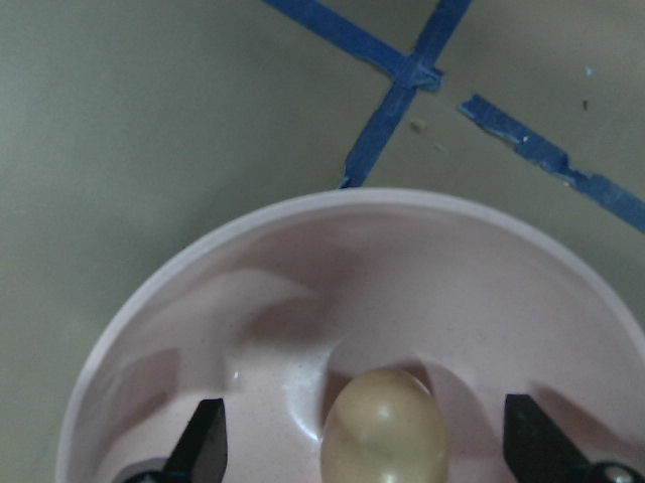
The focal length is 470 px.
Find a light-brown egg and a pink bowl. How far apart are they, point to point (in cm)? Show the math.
Light-brown egg: pixel (383, 428), depth ≈ 14.7 cm
Pink bowl: pixel (303, 262), depth ≈ 15.1 cm
Offset across the image ≈ 5.8 cm
Depth offset = 15.1 - 14.7 = 0.4 cm
Total distance = √(offset across the image² + depth offset²) = √(5.8² + 0.4²) = 5.8 cm
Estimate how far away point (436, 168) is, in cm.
17.0
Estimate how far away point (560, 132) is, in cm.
17.0
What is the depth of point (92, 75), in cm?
16.3
